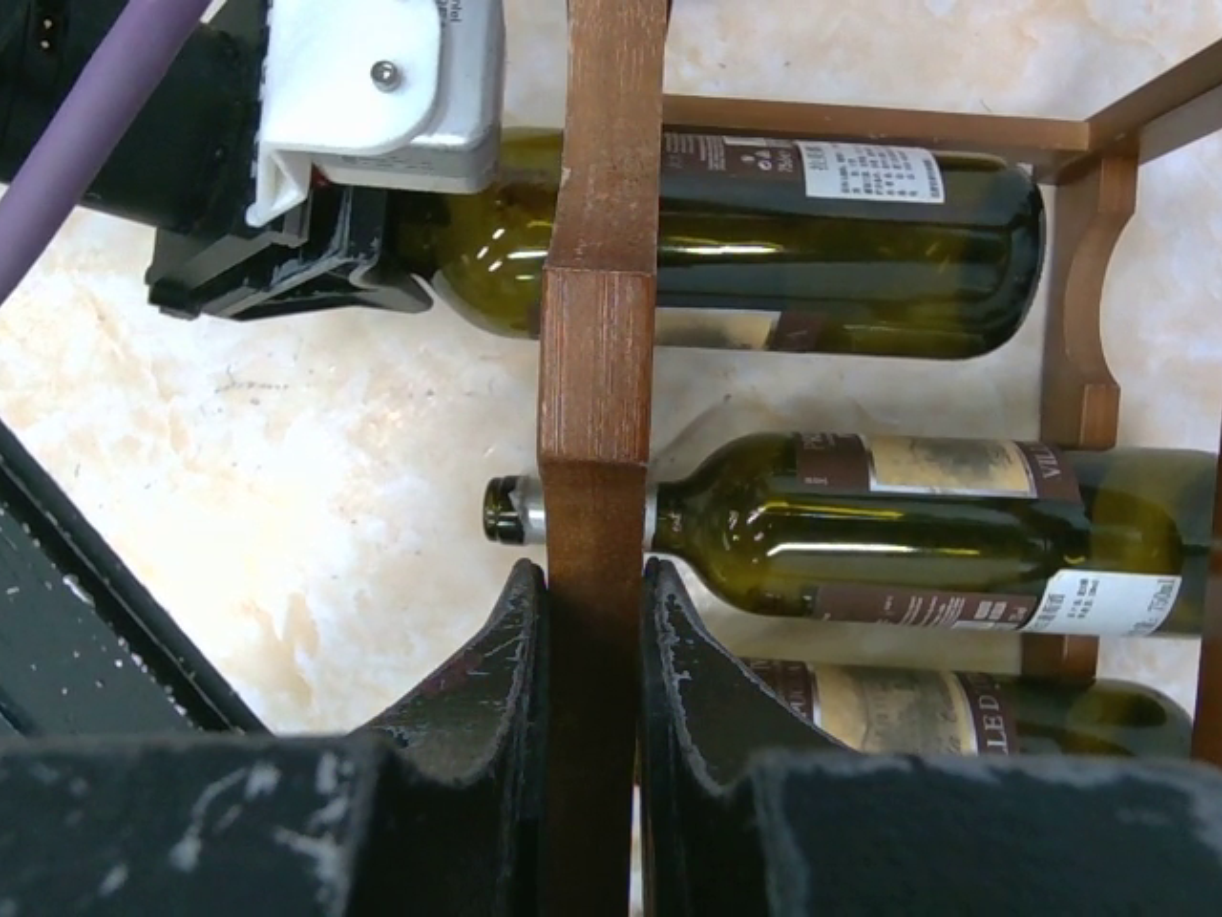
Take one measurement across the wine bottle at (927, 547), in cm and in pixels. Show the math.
Actual size ≈ 7.0 cm
Opposite edges: (923, 626), (933, 439)
Size in pixels = sqrt((933 - 923)^2 + (626 - 439)^2) = 187 px
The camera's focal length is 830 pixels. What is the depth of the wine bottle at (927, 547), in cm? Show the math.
Distance from the camera = focal length * actual size / size in pixels = 830 * 7.0 / 187 = 31.1 cm
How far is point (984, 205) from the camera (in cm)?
26.8
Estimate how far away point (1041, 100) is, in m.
0.369
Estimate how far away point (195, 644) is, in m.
0.375
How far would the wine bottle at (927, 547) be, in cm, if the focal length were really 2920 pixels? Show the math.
Distance from the camera = focal length * actual size / size in pixels = 2920 * 7.0 / 187 = 109.3 cm
